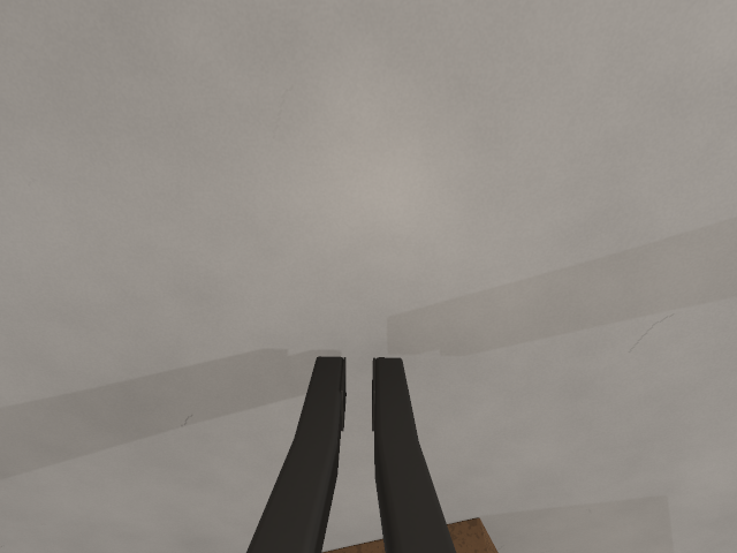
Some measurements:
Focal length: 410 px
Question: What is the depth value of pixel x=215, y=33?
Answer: Approx. 3.6 inches

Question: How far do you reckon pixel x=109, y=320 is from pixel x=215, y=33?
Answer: Approx. 3.6 inches

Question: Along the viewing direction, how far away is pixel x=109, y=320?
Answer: Approx. 5.2 inches

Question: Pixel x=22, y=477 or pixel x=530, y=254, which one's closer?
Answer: Pixel x=530, y=254

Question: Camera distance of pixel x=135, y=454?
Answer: Approx. 6.5 inches

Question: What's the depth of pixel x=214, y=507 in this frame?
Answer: Approx. 7.2 inches

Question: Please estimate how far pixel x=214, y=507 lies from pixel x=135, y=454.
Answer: Approx. 1.8 inches

